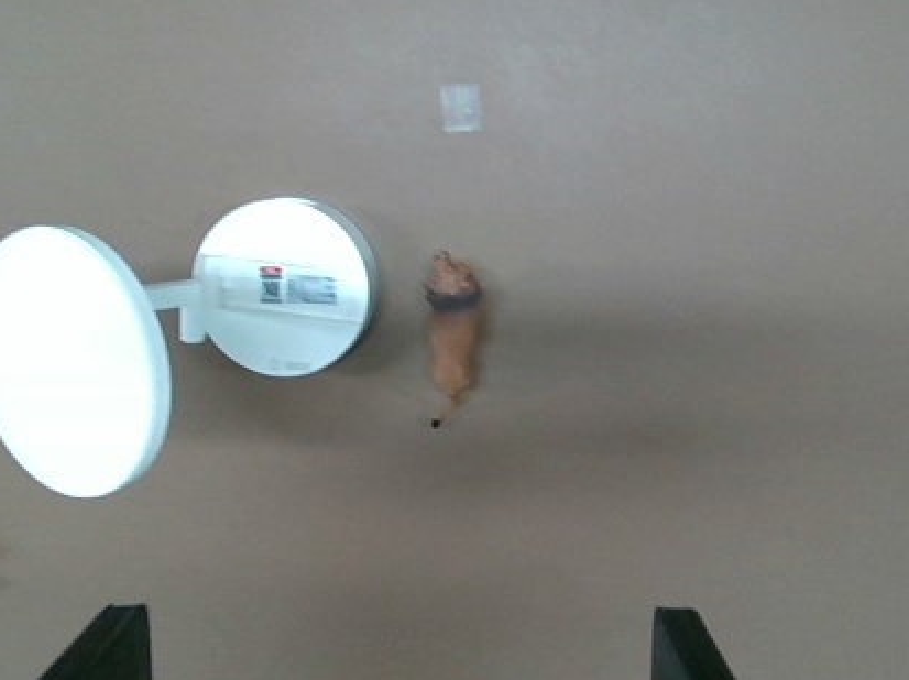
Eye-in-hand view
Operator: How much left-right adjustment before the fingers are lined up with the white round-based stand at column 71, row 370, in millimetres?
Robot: 153 mm left, approximately.
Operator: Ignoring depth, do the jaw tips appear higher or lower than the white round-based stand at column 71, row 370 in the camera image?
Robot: In the camera image, the jaw tips appear lower than the white round-based stand at column 71, row 370.
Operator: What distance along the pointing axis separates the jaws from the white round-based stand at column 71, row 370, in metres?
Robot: The white round-based stand at column 71, row 370 is 0.195 m ahead.
